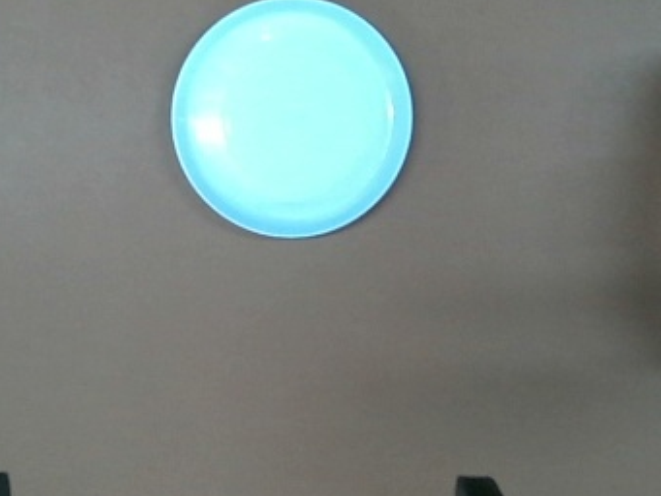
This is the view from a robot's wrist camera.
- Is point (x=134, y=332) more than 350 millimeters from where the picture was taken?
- yep
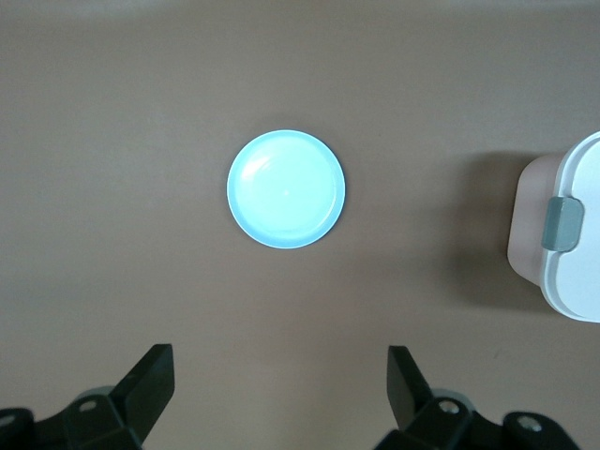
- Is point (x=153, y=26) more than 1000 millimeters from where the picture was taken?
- nope
